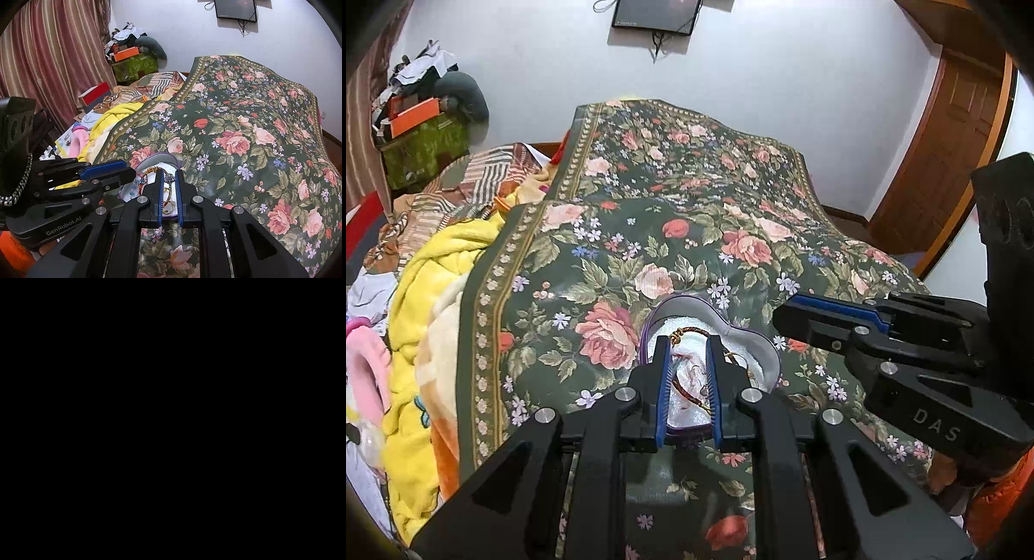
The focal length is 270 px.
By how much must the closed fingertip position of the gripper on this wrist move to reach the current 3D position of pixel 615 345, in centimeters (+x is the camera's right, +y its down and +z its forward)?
(-5.6, 1.6, 5.7)

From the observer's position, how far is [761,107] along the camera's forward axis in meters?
1.31

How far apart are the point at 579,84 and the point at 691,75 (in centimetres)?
60.1

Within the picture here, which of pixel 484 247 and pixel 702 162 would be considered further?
pixel 702 162

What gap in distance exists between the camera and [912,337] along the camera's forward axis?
0.348 feet

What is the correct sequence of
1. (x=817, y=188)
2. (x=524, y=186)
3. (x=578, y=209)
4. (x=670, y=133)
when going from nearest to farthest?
(x=578, y=209) < (x=524, y=186) < (x=670, y=133) < (x=817, y=188)

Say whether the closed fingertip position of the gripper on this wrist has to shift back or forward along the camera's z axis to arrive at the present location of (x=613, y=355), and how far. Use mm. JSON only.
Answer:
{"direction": "forward", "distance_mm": 53}

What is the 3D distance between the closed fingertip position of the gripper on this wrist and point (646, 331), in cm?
4.9

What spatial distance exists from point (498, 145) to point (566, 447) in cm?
177.5

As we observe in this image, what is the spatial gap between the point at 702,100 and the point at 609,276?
1.42 meters

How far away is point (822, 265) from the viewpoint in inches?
11.72

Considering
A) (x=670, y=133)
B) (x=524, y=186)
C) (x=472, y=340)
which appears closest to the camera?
(x=472, y=340)

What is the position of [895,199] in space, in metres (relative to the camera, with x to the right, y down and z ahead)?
(1.666, -0.636, 1.626)

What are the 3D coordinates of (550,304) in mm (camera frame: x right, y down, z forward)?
(-116, 22, 194)

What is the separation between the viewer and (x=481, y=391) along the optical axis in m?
0.15

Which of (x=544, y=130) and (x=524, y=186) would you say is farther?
(x=544, y=130)

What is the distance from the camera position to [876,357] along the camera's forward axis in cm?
7.9

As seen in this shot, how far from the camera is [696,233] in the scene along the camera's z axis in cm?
27.7

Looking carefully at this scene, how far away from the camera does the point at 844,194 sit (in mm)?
1870

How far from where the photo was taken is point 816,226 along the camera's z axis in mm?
604

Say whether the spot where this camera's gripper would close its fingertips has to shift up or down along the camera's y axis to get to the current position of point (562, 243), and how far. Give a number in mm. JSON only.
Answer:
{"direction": "up", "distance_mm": 69}

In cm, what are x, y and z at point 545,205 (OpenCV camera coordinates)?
(-18.3, -9.0, 28.8)

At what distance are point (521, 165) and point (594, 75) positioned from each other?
74.9 centimetres

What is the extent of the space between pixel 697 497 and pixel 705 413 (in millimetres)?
58

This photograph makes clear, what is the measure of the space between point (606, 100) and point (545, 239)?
4.373 feet

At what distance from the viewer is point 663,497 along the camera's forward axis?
11.7 cm

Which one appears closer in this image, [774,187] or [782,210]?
[782,210]
